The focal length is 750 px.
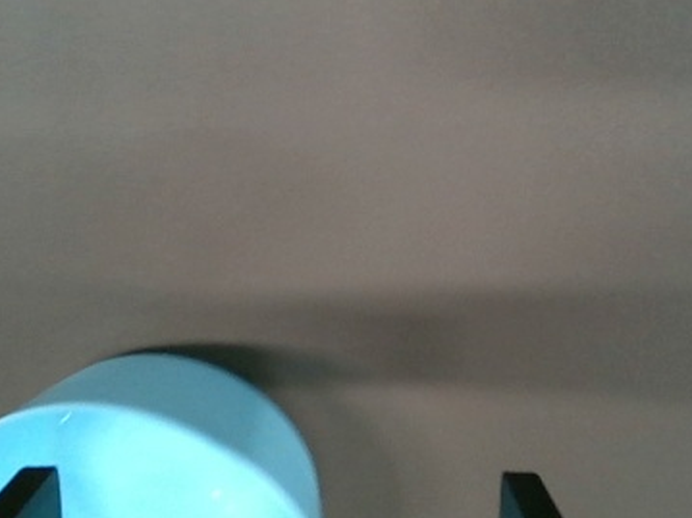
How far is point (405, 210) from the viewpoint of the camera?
0.684 feet

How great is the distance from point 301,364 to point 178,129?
0.081 m

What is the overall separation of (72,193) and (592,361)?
0.161 meters

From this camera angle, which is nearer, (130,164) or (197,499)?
(130,164)

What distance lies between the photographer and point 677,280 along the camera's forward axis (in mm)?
207

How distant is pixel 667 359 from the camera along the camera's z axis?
0.217m

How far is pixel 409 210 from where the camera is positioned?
20.8 cm

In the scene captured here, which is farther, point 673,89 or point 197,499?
point 197,499

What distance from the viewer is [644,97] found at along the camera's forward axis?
0.614 ft

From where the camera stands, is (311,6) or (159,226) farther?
(159,226)

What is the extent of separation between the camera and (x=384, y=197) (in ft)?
0.681

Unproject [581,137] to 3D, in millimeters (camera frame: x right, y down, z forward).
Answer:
(61, -32, 194)

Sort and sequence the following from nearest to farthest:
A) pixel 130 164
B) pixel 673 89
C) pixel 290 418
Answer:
pixel 673 89 < pixel 130 164 < pixel 290 418

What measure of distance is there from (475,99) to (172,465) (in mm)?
157

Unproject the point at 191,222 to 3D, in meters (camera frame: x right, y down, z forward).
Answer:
(-0.045, -0.011, 0.218)

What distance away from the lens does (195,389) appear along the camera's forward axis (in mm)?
215

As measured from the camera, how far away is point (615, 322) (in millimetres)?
214

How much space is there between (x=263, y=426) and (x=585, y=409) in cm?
9.6

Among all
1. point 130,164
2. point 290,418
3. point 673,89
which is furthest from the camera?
point 290,418

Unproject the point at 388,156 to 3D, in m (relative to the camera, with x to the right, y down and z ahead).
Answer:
(0.011, -0.028, 0.203)

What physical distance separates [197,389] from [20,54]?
4.21 inches

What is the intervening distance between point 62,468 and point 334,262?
0.401 feet

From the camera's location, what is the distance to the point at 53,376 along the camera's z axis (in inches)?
9.83
